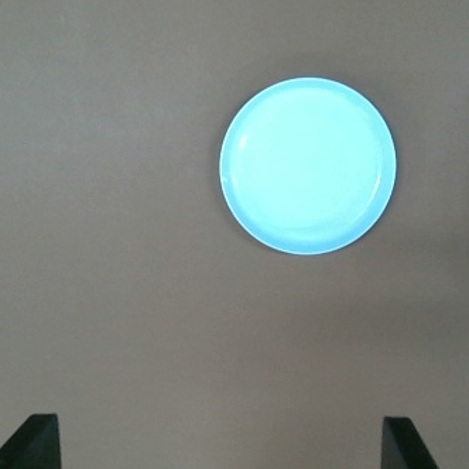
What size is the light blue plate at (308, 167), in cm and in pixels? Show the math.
Actual span ≈ 18.6 cm
Opposite edges: (308, 78), (308, 253)
Span in pixels = 253 - 78 = 175 px
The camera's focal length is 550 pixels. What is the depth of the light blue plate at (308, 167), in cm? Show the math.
Distance = focal length · actual span / span in pixels = 550 · 18.6 / 175 = 58.5 cm
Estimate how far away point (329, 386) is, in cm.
63.0
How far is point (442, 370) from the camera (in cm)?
62.4
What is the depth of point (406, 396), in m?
0.629
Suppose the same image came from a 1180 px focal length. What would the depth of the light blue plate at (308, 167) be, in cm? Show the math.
Distance = focal length · actual span / span in pixels = 1180 · 18.6 / 175 = 125.4 cm
